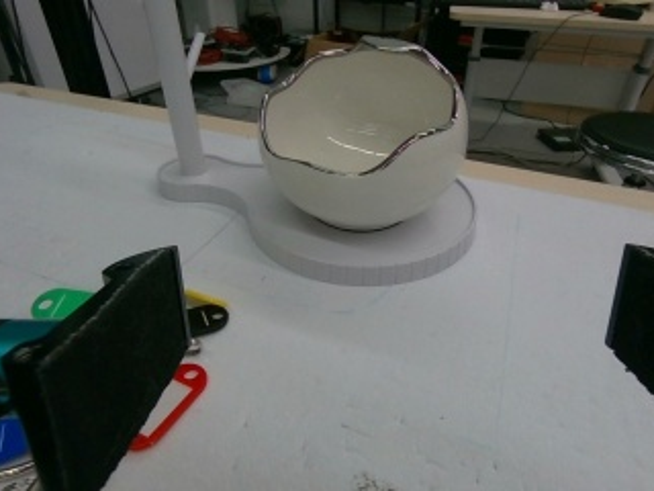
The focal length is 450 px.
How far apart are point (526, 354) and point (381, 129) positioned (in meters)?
0.185

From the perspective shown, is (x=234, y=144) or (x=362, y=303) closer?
(x=362, y=303)

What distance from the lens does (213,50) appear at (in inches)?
105.09

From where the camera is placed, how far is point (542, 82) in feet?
5.442

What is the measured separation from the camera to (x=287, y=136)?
300mm

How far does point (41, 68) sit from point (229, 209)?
1830 millimetres

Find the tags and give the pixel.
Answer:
(80, 301)

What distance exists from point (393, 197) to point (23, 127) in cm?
43.8

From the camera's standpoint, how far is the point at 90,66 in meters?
1.250

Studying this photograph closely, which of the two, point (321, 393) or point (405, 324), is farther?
point (405, 324)

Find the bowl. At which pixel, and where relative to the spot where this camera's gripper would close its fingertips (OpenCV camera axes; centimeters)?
(360, 138), offset (1.1, -8.6, 21.8)

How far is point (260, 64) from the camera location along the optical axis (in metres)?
2.701

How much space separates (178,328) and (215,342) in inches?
6.07

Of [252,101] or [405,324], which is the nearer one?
[405,324]

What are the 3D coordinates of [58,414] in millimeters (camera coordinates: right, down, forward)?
(-33, 21, 56)

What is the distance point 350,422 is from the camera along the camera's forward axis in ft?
0.647

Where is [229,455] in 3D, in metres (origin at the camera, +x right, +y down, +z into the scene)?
(-0.040, 0.087, 0.187)

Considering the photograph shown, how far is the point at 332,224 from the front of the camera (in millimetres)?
284

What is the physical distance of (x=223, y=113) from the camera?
235.9 centimetres
